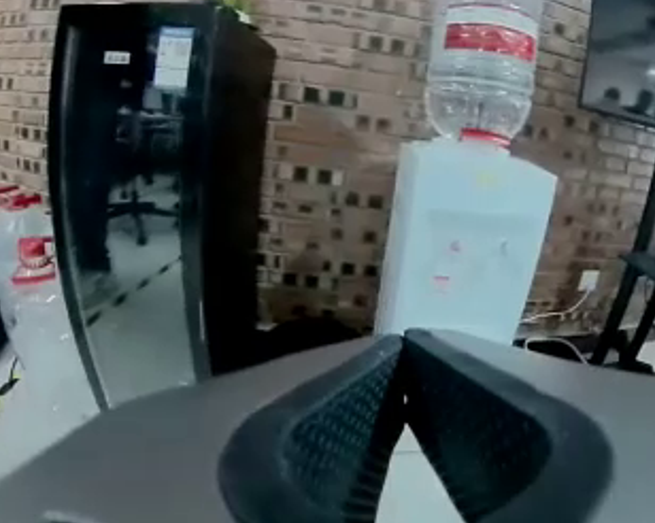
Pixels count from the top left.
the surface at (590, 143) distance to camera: 34 inches
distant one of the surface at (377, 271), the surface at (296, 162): the surface at (377, 271)
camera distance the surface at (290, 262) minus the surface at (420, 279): 19 inches
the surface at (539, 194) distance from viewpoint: 22 inches
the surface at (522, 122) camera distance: 22 inches
